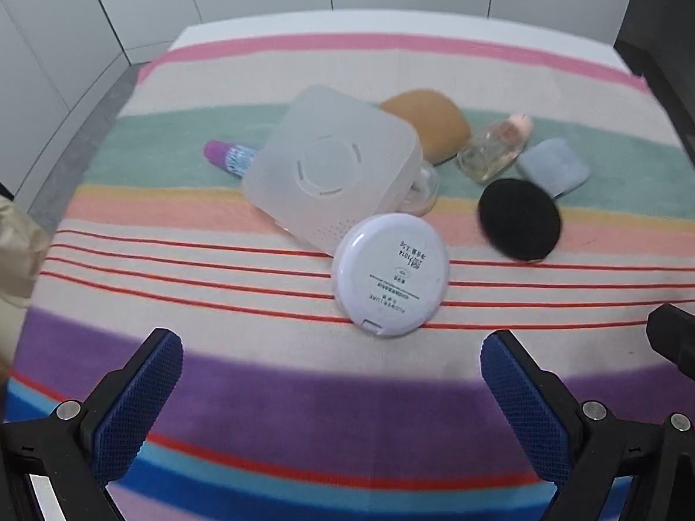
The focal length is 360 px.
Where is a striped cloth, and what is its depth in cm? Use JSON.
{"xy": [274, 390], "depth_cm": 16.3}
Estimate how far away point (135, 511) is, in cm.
12.8
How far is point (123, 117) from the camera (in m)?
0.291
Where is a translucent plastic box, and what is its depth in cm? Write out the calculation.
Location: (333, 168)
Edge pixels: (294, 236), (383, 110)
Apparent span = sqrt((383 - 294)^2 + (236 - 110)^2) = 154 px
True span: about 8.2 cm
Distance from the camera = focal length * true span / apparent span = 360 * 8.2 / 154 = 19.2 cm
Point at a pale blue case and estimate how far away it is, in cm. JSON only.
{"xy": [554, 168], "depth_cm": 20.2}
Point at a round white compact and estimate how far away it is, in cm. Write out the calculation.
Location: (390, 274)
Edge pixels: (390, 213), (390, 337)
Apparent span = 337 - 213 = 124 px
True span: about 5.7 cm
Distance from the camera = focal length * true span / apparent span = 360 * 5.7 / 124 = 16.5 cm
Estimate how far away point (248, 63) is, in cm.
30.8
